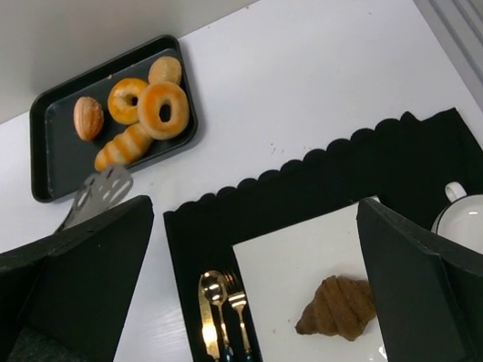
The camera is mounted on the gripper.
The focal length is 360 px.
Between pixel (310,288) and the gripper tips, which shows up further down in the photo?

Pixel (310,288)

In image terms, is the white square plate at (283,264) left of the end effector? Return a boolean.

False

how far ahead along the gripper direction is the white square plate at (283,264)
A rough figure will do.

Around 12 centimetres

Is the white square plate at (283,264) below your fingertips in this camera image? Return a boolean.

True

